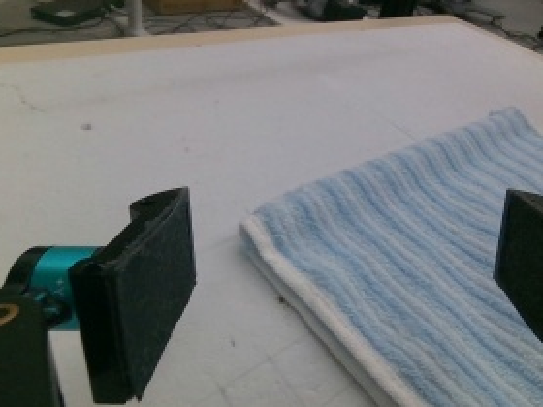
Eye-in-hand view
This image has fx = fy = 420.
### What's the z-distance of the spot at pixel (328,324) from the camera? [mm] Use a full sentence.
Measured from the camera, the spot at pixel (328,324) is 167 mm away.

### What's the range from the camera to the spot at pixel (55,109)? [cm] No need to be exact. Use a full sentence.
The camera is separated from the spot at pixel (55,109) by 26 cm.

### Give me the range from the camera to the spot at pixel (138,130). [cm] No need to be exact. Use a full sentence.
The depth of the spot at pixel (138,130) is 25 cm.

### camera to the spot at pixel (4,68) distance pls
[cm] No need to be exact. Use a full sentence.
The range from the camera to the spot at pixel (4,68) is 28 cm.

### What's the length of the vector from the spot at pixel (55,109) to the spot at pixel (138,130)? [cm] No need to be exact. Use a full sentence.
The real-world distance between the spot at pixel (55,109) and the spot at pixel (138,130) is approximately 5 cm.

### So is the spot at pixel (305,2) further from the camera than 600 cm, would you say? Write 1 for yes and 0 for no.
0

